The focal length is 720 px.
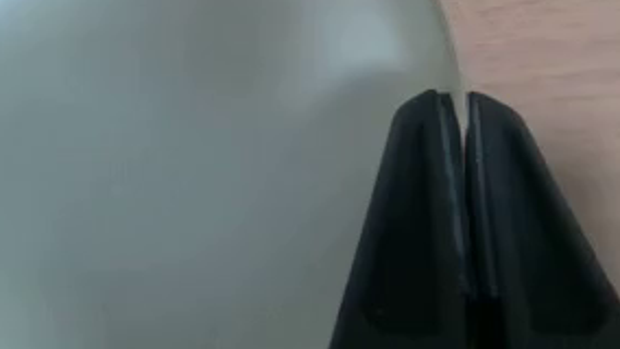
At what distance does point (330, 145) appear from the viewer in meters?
0.15

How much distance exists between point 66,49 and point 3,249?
47 mm

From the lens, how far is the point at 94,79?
170 millimetres

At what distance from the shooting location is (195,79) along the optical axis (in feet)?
0.54

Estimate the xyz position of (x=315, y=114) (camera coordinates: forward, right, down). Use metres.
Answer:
(0.156, 0.002, -0.013)

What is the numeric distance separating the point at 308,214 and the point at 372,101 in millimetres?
28

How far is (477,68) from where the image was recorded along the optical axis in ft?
0.53

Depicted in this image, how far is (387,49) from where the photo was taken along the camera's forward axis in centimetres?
15.1

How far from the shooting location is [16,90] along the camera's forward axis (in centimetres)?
17.4

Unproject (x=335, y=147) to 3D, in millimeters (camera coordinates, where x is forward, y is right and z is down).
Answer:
(154, 6, -6)

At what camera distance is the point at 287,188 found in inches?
6.18

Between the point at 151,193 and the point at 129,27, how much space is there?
0.125ft

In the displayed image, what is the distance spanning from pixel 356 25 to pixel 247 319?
6.7 centimetres

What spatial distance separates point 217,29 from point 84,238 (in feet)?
0.18

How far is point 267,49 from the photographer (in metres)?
0.16

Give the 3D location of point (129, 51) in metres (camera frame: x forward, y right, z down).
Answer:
(0.168, -0.040, -0.028)

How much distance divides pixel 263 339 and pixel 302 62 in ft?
0.20

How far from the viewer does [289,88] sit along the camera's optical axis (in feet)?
0.52
